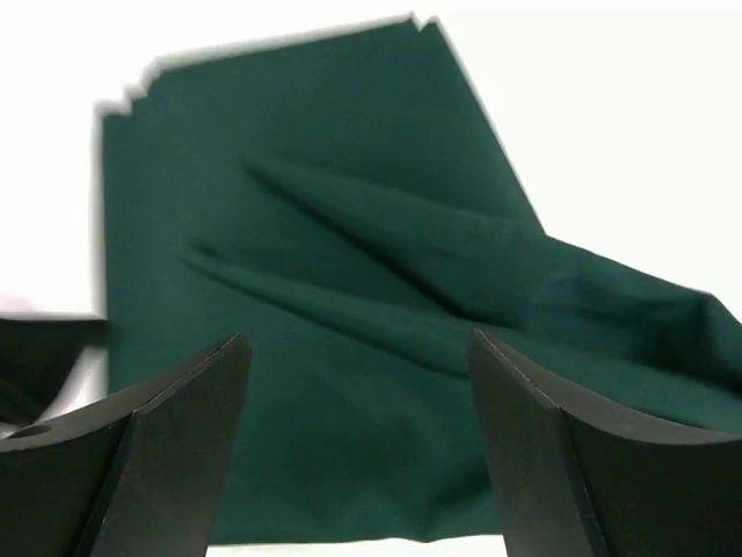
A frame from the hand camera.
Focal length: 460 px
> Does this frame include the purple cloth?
No
> Give the pixel coordinates of the cloth.
313,383
